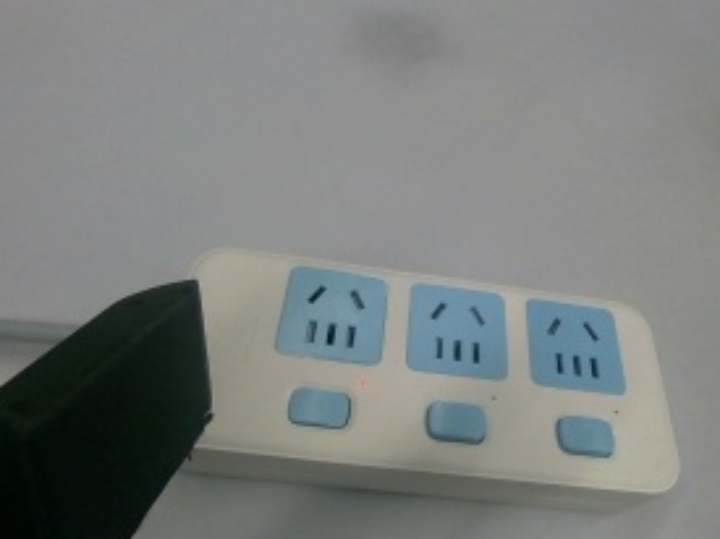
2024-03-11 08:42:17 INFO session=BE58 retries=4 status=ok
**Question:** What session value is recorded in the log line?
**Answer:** BE58

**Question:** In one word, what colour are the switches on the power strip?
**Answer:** Blue

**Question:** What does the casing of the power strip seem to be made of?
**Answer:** hard plastic

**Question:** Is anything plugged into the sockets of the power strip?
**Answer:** no, they're all empty

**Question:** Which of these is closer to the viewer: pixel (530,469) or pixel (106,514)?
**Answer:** pixel (106,514)

